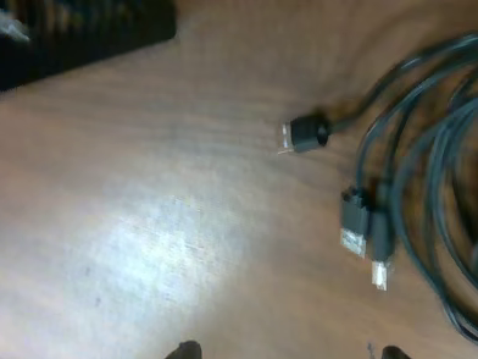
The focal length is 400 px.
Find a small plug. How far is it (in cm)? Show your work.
Location: (306, 130)
Opposite edges: (301, 116), (309, 149)
Size in pixels = √((309 − 301)² + (149 − 116)²) = 34 px
Actual size ≈ 1.5 cm
Distance from the camera = focal length × actual size ÷ size in pixels = 400 × 1.5 ÷ 34 = 17.6 cm
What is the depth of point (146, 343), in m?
0.296
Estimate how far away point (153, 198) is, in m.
0.243
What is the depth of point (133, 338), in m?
0.302
